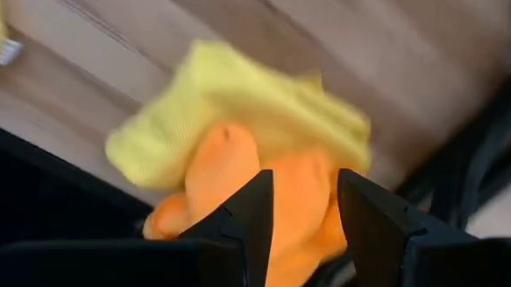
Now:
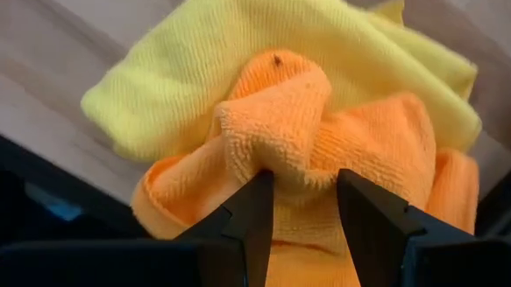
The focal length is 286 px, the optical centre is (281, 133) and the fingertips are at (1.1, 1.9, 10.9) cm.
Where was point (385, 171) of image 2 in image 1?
[294, 211]
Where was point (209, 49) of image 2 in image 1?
[184, 124]
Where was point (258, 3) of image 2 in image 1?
[216, 94]
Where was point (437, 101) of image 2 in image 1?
[339, 149]
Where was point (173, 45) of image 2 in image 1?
[162, 120]
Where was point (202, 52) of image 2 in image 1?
[180, 126]
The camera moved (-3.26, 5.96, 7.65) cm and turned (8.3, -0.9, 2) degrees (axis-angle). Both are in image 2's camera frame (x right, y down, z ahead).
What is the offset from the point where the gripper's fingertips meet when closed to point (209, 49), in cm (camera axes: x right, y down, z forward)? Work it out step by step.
Match in image 1: (184, 124)
Lens distortion: small
Corrected for the turn = (184, 124) rotated by (-8.3, 0.9, -2) degrees = (189, 169)
Disparity in y = 169 − 49 = 120 px
Pixels from centre = 169 − 133 = 36 px
Depth = (focal length × move down − pixels from centre × move ahead) / disparity = (286 × 5.96 − 36 × 7.65) / 120 = (1704.56 − 275.4) / 120 = 1429.16 / 120 = 11.9 cm
Right of the camera = (x − centre x) × depth / focal length = (209 − 281) × 11.9 / 286 = -3.0 cm
Down from the camera = (y − centre y) × depth / focal length = (49 − 133) × 11.9 / 286 = -3.5 cm
Offset = (right, down, depth) − fingertips = (-3.0, -3.5, 11.9) − (1.1, 1.9, 10.9) = (-4.1, -5.4, 1.0) cm
Between the fingers? no
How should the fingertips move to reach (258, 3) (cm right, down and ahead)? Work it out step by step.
Match in image 1: (216, 94)
Lens distortion: small
Corrected for the turn = (216, 94) rotated by (-8.3, 0.9, -2) degrees = (221, 138)
Disparity in y = 138 − 3 = 135 px
Pixels from centre = 138 − 133 = 5 px
Depth = (focal length × move down − pixels from centre × move ahead) / disparity = (286 × 5.96 − 5 × 7.65) / 135 = (1704.56 − 38.25) / 135 = 1666.31 / 135 = 12.3 cm
Right of the camera = (x − centre x) × depth / focal length = (258 − 281) × 12.3 / 286 = -1.0 cm
Down from the camera = (y − centre y) × depth / focal length = (3 − 133) × 12.3 / 286 = -5.6 cm
Offset = (right, down, depth) − fingertips = (-1.0, -5.6, 12.3) − (1.1, 1.9, 10.9) = (-2.1, -7.5, 1.4) cm
Between the fingers? no
